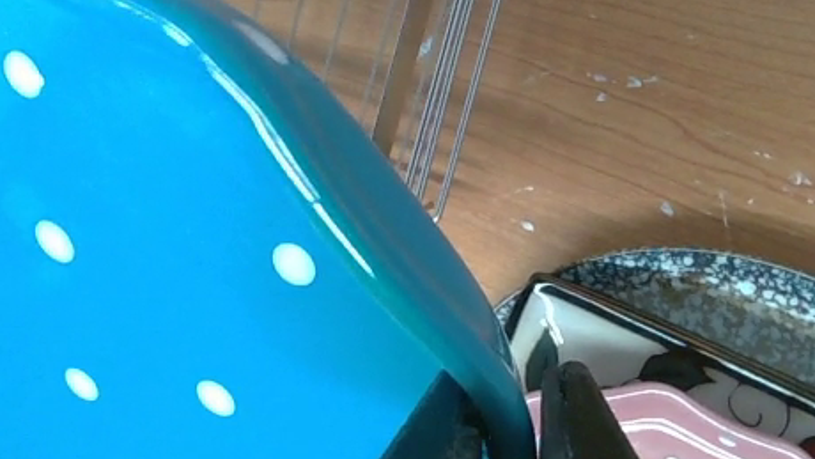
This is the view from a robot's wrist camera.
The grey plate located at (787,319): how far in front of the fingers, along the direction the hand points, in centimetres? 14.4
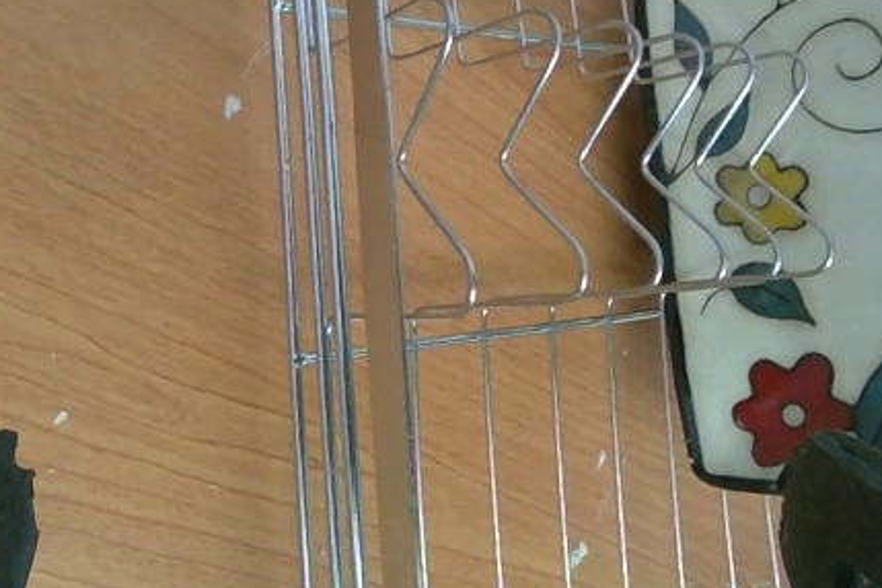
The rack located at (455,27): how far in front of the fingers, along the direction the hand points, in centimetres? 24.5
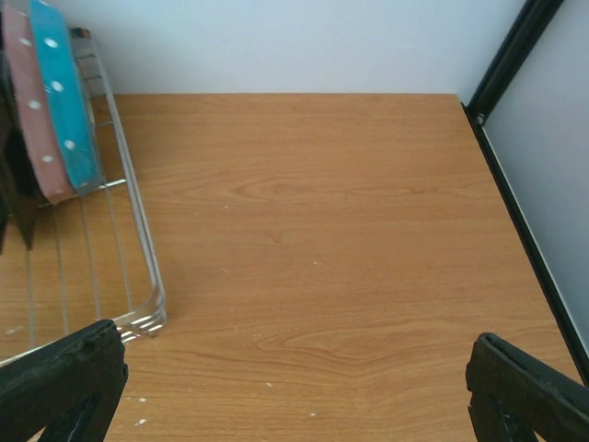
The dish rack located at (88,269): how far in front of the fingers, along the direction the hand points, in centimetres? 25.0
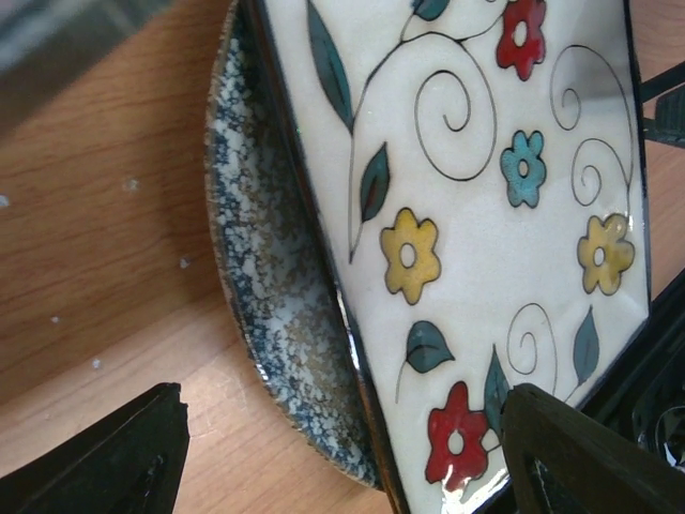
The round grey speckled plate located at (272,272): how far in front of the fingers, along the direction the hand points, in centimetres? 4.6
